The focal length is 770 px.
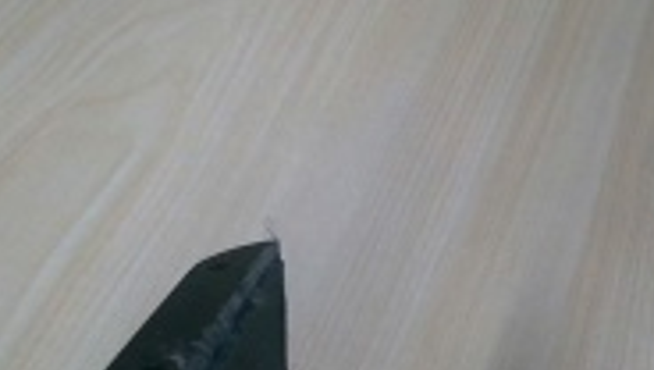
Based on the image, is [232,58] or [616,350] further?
[232,58]

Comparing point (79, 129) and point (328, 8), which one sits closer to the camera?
point (79, 129)

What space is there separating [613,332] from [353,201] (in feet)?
0.243

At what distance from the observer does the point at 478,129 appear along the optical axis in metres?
0.216

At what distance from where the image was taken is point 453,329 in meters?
0.179

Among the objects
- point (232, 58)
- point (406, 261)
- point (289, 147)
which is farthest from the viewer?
point (232, 58)

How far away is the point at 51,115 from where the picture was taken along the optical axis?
9.10 inches

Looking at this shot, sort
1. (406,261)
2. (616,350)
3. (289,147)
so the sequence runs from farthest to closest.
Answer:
(289,147) > (406,261) > (616,350)

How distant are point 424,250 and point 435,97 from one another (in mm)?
53

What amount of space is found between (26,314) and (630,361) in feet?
0.467

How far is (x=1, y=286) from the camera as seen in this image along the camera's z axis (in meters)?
0.197

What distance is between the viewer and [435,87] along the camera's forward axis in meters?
0.227

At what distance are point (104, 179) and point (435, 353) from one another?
0.100m

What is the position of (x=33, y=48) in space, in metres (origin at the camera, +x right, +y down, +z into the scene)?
(-0.086, -0.040, 0.249)

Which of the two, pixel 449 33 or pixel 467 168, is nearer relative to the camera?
pixel 467 168

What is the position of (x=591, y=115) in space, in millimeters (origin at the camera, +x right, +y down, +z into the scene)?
(76, -20, 216)

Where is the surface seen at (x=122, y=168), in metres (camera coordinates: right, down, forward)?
(-0.053, -0.004, 0.217)

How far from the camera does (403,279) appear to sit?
189 millimetres

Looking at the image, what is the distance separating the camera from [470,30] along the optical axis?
0.793 feet

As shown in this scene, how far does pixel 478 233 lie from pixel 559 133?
4.2cm

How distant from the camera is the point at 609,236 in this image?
0.191 meters

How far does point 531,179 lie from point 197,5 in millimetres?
121

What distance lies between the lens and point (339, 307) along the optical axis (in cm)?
18.5
